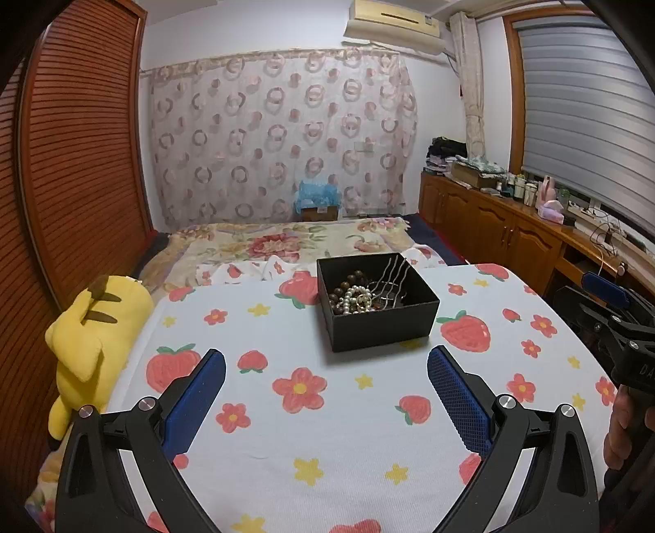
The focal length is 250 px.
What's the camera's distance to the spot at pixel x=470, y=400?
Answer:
approximately 0.07m
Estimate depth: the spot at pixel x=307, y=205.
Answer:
approximately 1.99m
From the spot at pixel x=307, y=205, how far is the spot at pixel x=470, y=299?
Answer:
approximately 1.79m
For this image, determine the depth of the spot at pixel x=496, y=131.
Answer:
approximately 1.48m
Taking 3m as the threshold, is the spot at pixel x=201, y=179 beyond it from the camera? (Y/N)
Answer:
N
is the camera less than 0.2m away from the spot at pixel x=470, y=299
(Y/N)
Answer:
N
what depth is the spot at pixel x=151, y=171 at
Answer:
approximately 1.66m
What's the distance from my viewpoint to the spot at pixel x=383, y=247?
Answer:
approximately 1.20m
